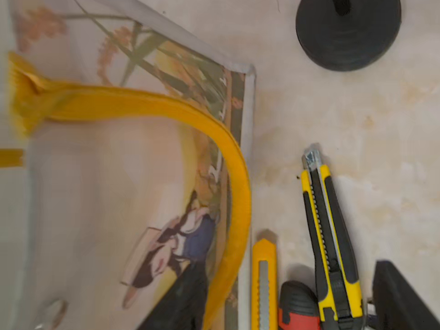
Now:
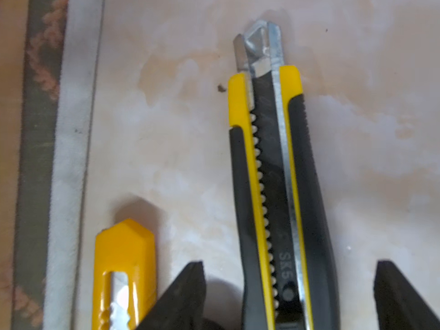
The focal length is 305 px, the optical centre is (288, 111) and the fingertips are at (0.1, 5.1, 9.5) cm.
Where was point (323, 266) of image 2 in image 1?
[349, 252]
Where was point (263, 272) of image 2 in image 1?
[323, 258]
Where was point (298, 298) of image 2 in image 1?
[337, 264]
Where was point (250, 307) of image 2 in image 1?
[318, 269]
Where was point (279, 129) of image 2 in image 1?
[322, 191]
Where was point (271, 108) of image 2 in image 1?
[318, 183]
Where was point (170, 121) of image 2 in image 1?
[278, 193]
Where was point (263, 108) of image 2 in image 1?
[315, 183]
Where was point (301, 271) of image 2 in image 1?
[338, 254]
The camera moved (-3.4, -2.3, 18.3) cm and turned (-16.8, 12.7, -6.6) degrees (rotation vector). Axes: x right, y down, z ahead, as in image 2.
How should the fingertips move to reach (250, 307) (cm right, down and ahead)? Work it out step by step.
In image 1: (318, 269)
Lens distortion: small
Without the rotation = (318, 269) rotated by (16.8, -12.7, 6.6) degrees = (238, 167)
Disparity in y = 167 - 307 = -140 px
Pixels from centre = 167 - 111 = 56 px
Depth = (focal length × move down - pixels from centre × move ahead) / disparity = (305 × (-2.3) - 56 × 18.3) / (-140) = (-701.5 - 1024.8) / (-140) = -1726.3 / (-140) = 12.3 cm
Right of the camera ≈ -1.5 cm
Down from the camera ≈ 7.4 cm
Offset = (right, down, depth) - fingertips = (-1.5, 7.4, 12.3) - (0.1, 5.1, 9.5) = (-1.6, 2.3, 2.8) cm
Would the fingertips close on that exact spot? no
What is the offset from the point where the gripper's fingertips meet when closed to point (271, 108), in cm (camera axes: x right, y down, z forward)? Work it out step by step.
In image 1: (318, 183)
Lens distortion: small
Without the rotation = (318, 183) rotated by (16.8, -12.7, 6.6) degrees = (247, 91)
Disparity in x = 247 - 271 = -24 px
Pixels from centre = 247 - 288 = -41 px
Depth = (focal length × move right - pixels from centre × move ahead) / disparity = (305 × (-3.4) - (-41) × 18.3) / (-24) = (-1037 - (-750.3)) / (-24) = -286.7 / (-24) = 11.9 cm
Right of the camera = (x - centre x) × depth / focal length = (271 - 288) × 11.9 / 305 = -0.7 cm
Down from the camera = (y - centre y) × depth / focal length = (108 - 111) × 11.9 / 305 = -0.1 cm
Offset = (right, down, depth) - fingertips = (-0.7, -0.1, 11.9) - (0.1, 5.1, 9.5) = (-0.8, -5.2, 2.4) cm
Would the fingertips close on that exact spot? no
